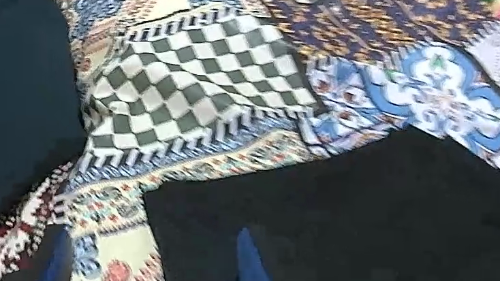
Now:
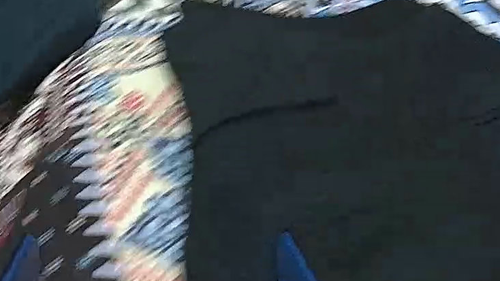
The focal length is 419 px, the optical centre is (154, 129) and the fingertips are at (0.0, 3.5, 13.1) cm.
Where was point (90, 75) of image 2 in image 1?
[72, 232]
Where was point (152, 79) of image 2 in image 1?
[136, 244]
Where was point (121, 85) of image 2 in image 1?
[105, 251]
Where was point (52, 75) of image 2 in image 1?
[33, 202]
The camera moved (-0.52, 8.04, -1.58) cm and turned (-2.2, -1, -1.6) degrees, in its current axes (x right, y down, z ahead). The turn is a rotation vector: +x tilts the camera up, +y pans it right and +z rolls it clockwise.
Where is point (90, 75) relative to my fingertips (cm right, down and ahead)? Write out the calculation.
In image 1: (72, 232)
Lens distortion: small
Without the rotation = (72, 232) rotated by (2.2, 1, 1.6) degrees = (78, 213)
Shift in y = 213 − 75 = 138 px
Pixels from centre = 213 − 129 = 84 px
Depth = (focal length × move down − pixels from centre × move ahead) ÷ shift = (419 × 8.04 − 84 × (-1.58)) ÷ 138 = (3368.76 − (-132.72)) ÷ 138 = 3501.48 ÷ 138 = 25.4 cm
Right of the camera = (x − centre x) × depth ÷ focal length = (90 − 154) × 25.4 ÷ 419 = -3.9 cm
Down from the camera = (y − centre y) × depth ÷ focal length = (75 − 129) × 25.4 ÷ 419 = -3.3 cm
From the fingertips = (right, down, depth) − fingertips = (-3.9, -3.3, 25.4) − (0.0, 3.5, 13.1) = (-3.9, -6.8, 12.3) cm
Between the fingers? no
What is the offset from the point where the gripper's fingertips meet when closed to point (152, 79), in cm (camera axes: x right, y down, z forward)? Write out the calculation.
In image 1: (136, 244)
Lens distortion: small
Without the rotation = (136, 244) rotated by (2.2, 1, 1.6) degrees = (141, 226)
Shift in y = 226 − 79 = 147 px
Pixels from centre = 226 − 129 = 97 px
Depth = (focal length × move down − pixels from centre × move ahead) ÷ shift = (419 × 8.04 − 97 × (-1.58)) ÷ 147 = (3368.76 − (-153.26)) ÷ 147 = 3522.02 ÷ 147 = 24.0 cm
Right of the camera = (x − centre x) × depth ÷ focal length = (152 − 154) × 24.0 ÷ 419 = -0.1 cm
Down from the camera = (y − centre y) × depth ÷ focal length = (79 − 129) × 24.0 ÷ 419 = -2.9 cm
From the fingertips = (right, down, depth) − fingertips = (-0.1, -2.9, 24.0) − (0.0, 3.5, 13.1) = (-0.1, -6.4, 10.9) cm
Between the fingers? no
